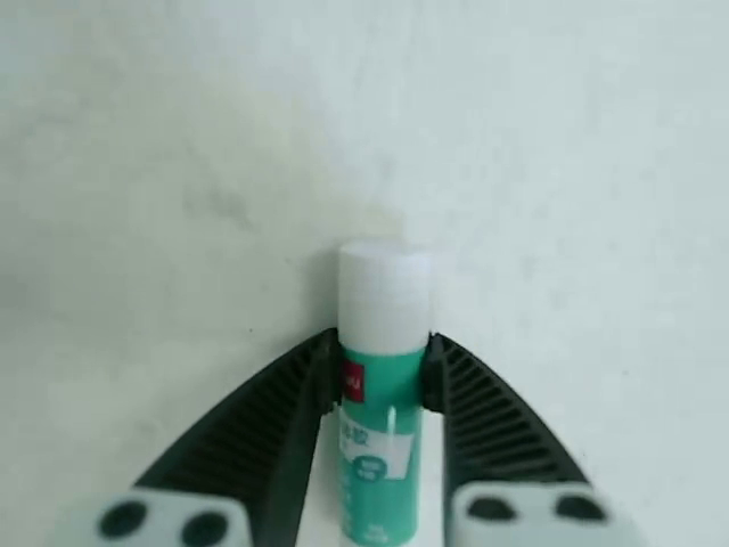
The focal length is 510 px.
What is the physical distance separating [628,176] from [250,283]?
9.6cm

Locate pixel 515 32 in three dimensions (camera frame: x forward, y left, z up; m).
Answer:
(0.118, -0.032, 0.055)

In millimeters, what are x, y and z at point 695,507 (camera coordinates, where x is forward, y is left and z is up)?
(147, -92, -67)

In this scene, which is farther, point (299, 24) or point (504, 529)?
point (299, 24)

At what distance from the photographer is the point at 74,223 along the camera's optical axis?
11.8 centimetres

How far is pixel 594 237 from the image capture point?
0.13m

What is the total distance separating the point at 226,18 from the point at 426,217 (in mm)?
62

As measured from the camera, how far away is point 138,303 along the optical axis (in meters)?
0.12

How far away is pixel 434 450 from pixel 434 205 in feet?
0.22

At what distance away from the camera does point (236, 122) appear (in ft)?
0.38

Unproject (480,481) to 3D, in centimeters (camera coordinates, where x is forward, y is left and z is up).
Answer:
(8.2, -1.7, -3.3)

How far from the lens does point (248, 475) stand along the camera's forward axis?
8.6 cm

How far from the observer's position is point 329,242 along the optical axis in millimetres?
124

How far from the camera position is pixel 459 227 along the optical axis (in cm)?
12.6

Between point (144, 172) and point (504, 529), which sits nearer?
point (504, 529)

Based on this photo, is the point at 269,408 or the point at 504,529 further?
the point at 269,408

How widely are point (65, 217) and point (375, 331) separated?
2.96 inches

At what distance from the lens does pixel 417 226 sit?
12.5cm

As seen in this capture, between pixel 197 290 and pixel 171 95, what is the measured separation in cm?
4.5

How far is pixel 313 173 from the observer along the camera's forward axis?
0.12 meters

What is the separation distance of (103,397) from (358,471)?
0.07 metres
